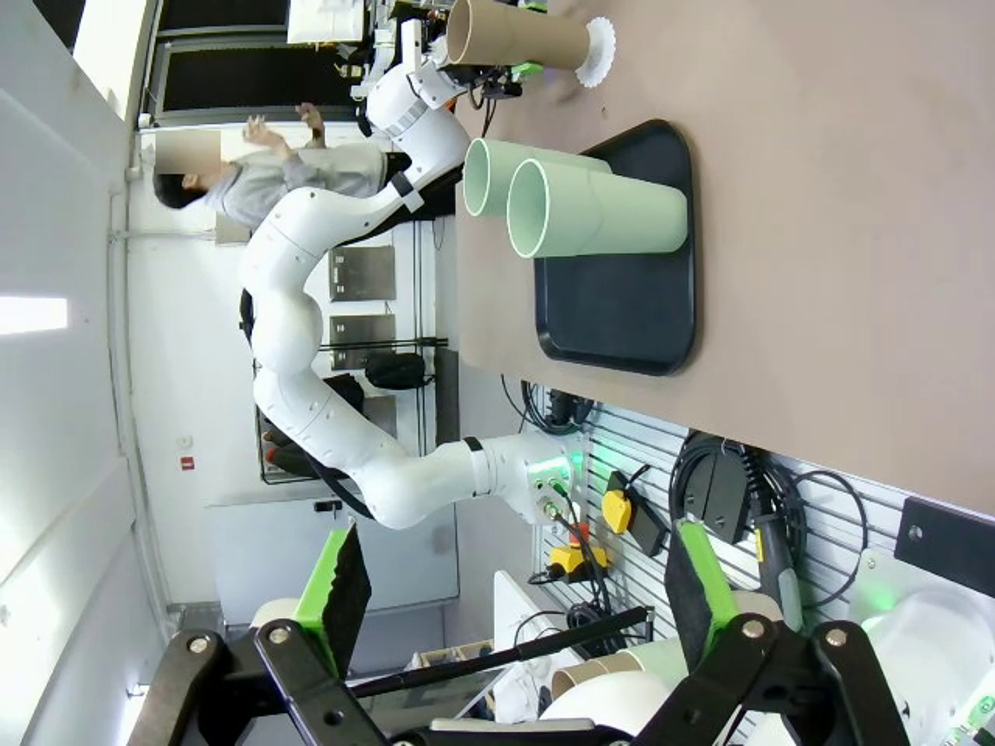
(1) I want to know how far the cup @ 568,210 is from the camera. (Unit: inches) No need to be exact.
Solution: approximately 17 inches
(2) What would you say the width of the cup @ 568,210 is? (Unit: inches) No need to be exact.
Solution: approximately 3 inches
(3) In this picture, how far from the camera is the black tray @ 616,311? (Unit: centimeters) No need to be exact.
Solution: approximately 64 centimeters
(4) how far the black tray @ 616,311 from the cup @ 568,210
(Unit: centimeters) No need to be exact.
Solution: approximately 22 centimeters
